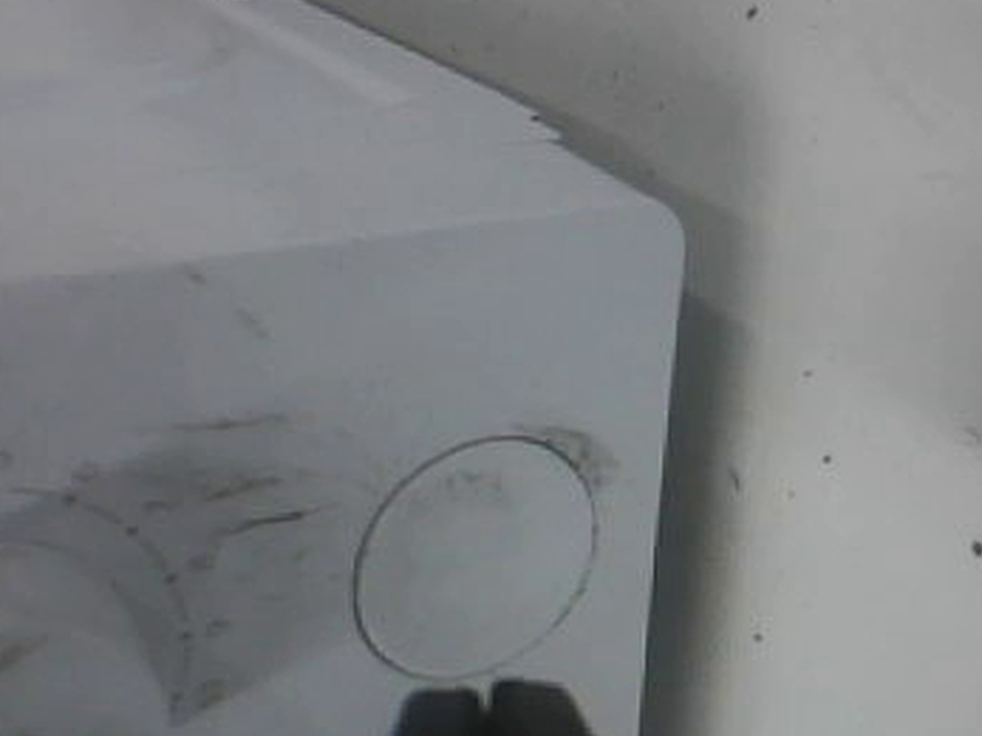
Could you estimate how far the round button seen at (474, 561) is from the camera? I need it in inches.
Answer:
7.3
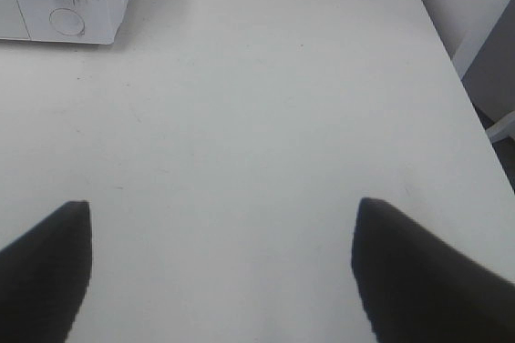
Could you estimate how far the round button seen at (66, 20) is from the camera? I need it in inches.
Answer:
19.5
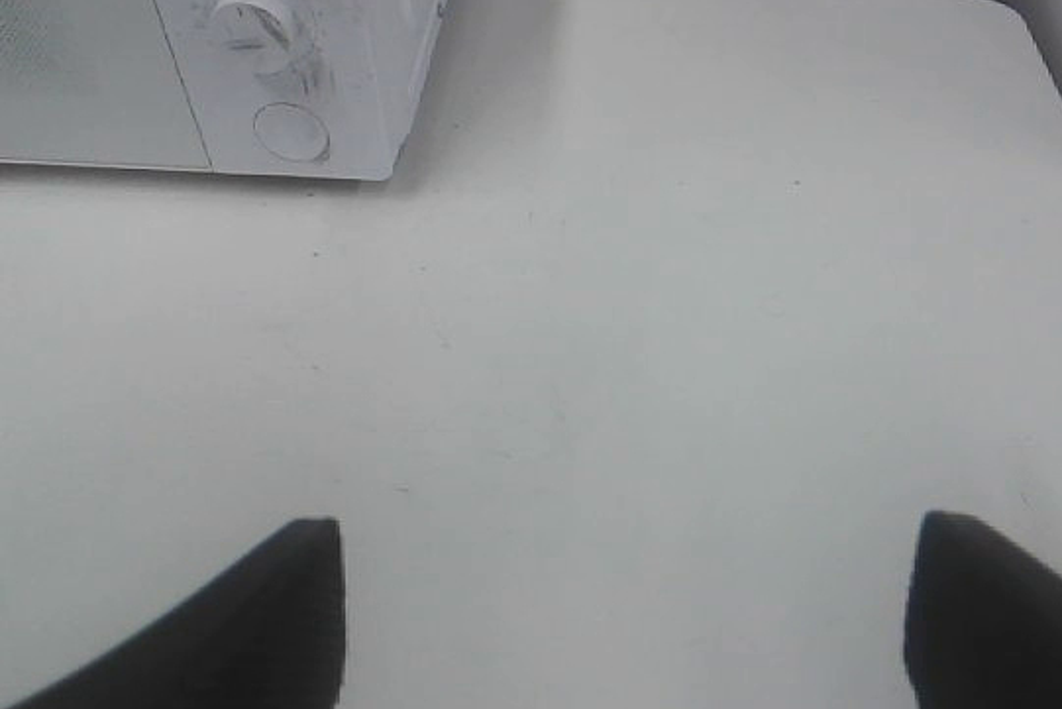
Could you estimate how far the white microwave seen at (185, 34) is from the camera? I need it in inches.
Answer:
18.0
